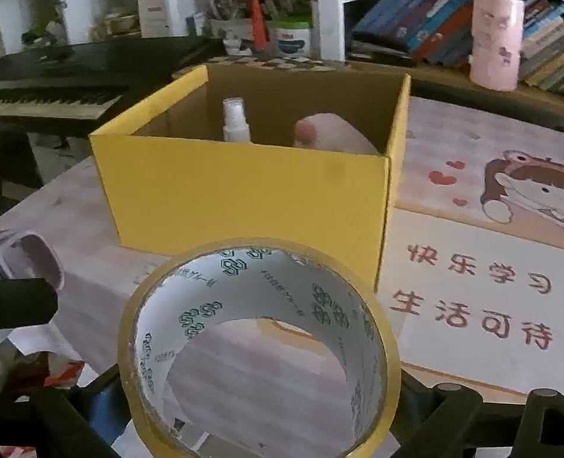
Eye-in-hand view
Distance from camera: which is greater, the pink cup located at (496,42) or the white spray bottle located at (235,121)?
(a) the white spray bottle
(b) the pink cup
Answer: b
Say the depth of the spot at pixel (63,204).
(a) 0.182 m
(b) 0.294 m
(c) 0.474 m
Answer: c
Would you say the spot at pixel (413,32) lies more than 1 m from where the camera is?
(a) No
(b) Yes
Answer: a
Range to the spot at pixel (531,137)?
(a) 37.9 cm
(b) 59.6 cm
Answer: b
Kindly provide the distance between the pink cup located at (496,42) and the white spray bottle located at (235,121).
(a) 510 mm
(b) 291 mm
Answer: a
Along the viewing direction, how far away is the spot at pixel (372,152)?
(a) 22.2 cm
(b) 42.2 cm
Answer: b
